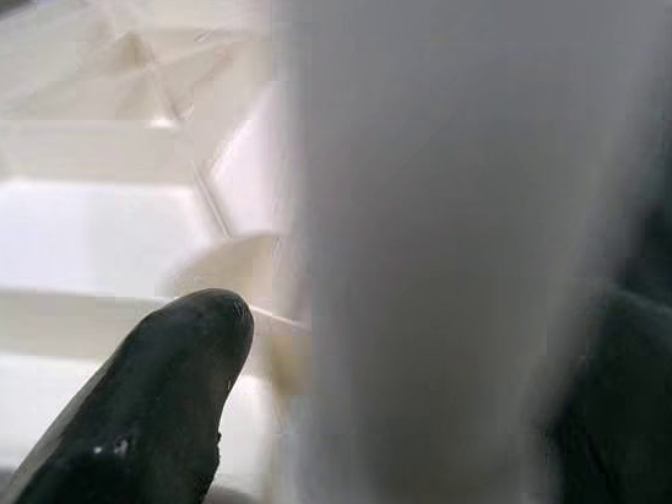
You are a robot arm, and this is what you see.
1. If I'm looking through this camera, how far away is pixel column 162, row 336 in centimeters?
Pixel column 162, row 336 has a depth from the camera of 7.3 centimetres.
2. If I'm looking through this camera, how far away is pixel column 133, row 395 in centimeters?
Pixel column 133, row 395 has a depth from the camera of 6.2 centimetres.
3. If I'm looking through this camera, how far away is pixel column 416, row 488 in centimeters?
Pixel column 416, row 488 has a depth from the camera of 7.2 centimetres.
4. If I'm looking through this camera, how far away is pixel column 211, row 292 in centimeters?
Pixel column 211, row 292 has a depth from the camera of 9.6 centimetres.
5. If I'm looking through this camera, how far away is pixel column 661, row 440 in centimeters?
Pixel column 661, row 440 has a depth from the camera of 6.3 centimetres.
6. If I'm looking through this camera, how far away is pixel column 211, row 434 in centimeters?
Pixel column 211, row 434 has a depth from the camera of 7.6 centimetres.
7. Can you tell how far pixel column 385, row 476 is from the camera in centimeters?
Pixel column 385, row 476 sits 7.2 centimetres from the camera.
